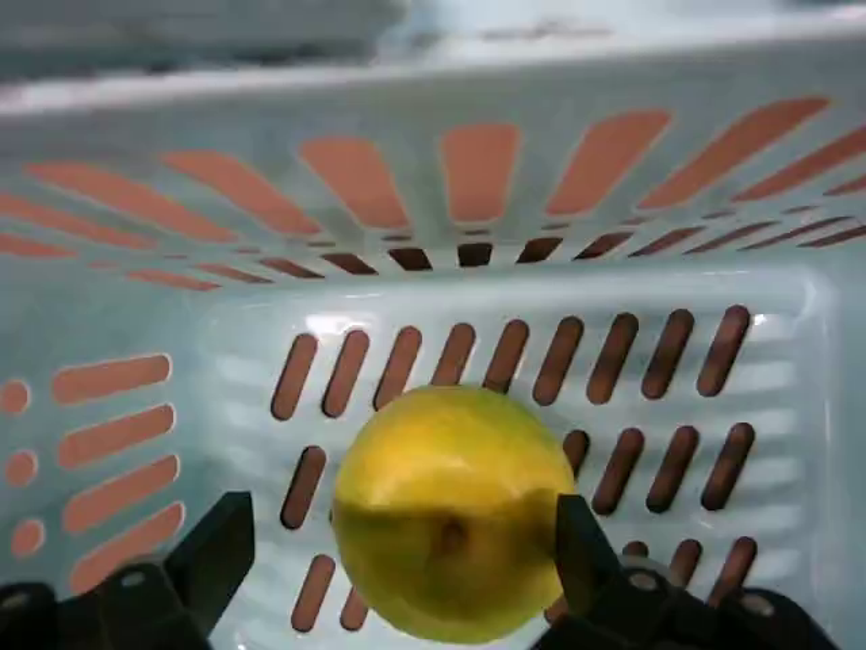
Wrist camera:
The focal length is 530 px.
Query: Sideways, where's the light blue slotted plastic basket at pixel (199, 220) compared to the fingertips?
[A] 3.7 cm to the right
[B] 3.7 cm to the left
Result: B
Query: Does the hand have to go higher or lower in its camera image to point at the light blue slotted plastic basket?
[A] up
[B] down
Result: A
